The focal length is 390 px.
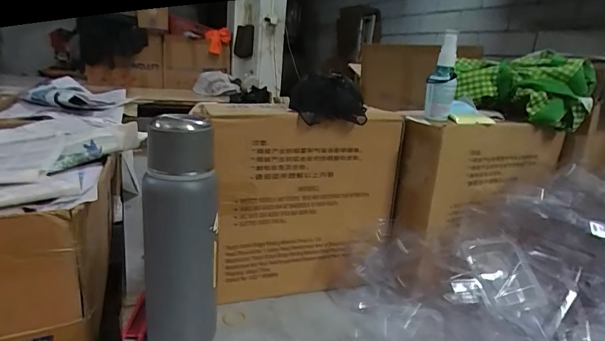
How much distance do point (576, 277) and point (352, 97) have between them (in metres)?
0.368

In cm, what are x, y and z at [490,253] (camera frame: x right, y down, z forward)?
(25.5, 11.2, 53.5)

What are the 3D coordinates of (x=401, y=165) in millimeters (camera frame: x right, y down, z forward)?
(147, -8, 587)

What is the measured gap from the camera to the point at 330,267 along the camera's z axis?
0.599 metres

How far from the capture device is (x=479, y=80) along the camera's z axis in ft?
2.124

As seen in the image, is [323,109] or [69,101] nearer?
[323,109]

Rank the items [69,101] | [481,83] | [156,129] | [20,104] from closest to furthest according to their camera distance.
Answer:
[156,129], [481,83], [69,101], [20,104]

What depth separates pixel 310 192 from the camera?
55.3 cm

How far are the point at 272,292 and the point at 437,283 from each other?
24.1 centimetres

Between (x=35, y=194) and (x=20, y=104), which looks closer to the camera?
(x=35, y=194)

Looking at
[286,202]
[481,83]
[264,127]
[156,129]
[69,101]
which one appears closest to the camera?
[156,129]

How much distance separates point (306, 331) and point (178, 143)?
0.973 feet

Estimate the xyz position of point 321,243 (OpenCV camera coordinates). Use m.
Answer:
(0.028, 0.109, 0.585)

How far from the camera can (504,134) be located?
1.928ft

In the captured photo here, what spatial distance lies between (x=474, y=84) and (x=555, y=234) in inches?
10.31

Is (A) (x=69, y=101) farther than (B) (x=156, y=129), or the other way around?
(A) (x=69, y=101)

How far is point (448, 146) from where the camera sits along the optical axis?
1.764 feet

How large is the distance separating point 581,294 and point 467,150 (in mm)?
225

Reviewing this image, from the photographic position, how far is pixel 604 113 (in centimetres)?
62.7

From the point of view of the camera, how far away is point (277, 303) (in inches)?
22.68

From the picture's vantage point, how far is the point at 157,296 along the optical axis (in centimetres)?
47.1

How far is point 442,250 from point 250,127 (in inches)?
13.21

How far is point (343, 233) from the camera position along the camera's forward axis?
23.23 inches
